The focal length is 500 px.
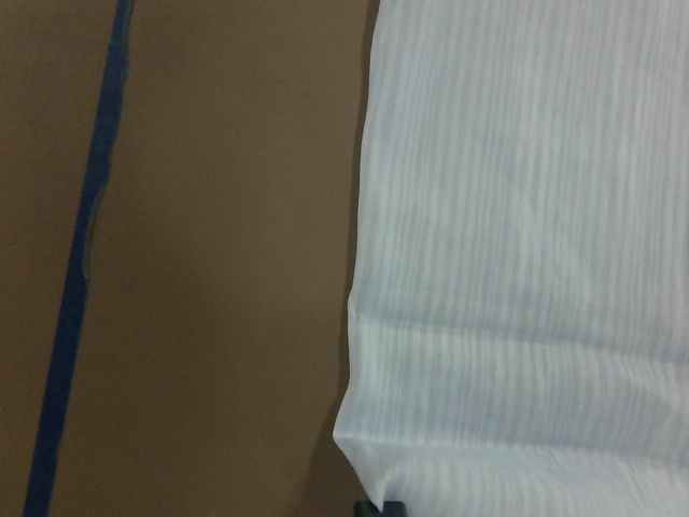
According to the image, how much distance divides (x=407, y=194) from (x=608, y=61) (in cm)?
10.7

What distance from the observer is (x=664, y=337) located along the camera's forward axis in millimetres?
205

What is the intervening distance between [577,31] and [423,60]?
69 millimetres

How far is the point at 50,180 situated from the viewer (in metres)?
0.202

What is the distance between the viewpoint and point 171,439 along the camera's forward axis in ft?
0.643

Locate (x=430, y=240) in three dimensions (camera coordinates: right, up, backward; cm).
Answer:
(3.5, 0.8, -20.5)

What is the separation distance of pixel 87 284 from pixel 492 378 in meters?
0.166

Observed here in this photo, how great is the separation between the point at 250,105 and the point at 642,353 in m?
0.191

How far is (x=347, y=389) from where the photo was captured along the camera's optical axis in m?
0.199

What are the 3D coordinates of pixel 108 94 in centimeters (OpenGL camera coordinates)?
(-9.8, 6.9, -20.6)

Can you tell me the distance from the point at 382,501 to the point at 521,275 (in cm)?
10.3

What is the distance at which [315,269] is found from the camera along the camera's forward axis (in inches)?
8.02

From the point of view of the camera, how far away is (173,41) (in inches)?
8.23

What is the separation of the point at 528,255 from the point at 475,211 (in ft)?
0.092

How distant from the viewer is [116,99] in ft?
0.676

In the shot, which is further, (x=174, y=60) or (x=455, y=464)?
(x=174, y=60)

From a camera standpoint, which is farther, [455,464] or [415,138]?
[415,138]

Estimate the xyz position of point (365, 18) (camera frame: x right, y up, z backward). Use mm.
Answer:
(9, 103, -213)

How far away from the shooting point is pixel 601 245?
209 millimetres

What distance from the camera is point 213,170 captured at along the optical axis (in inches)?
8.09
